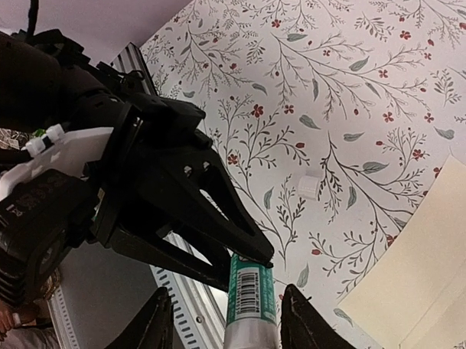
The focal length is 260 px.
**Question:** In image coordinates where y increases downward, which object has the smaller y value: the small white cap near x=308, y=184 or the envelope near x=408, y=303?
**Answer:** The small white cap

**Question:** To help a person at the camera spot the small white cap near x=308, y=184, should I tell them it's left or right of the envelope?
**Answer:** Left

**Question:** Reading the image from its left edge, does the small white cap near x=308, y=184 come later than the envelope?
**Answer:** No

